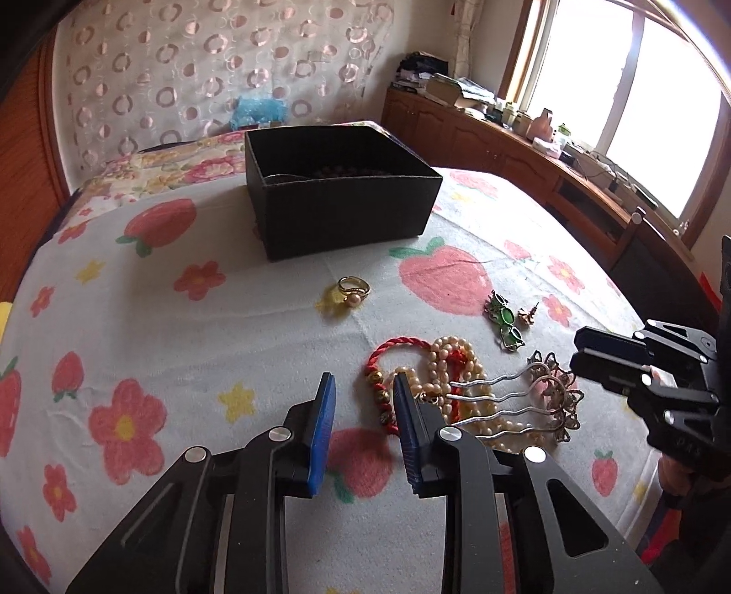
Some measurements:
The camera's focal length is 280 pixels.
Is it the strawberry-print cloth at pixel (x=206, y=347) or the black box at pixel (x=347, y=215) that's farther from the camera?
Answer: The black box.
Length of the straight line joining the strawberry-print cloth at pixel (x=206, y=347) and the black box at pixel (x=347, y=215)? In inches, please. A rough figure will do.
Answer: 5 inches.
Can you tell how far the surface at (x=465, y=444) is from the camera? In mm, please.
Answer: 72 millimeters.
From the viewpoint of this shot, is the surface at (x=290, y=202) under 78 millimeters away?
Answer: Nope.
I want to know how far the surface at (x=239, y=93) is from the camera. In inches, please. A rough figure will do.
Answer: 52 inches.
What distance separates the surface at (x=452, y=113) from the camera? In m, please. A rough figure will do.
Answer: 1.32 meters.
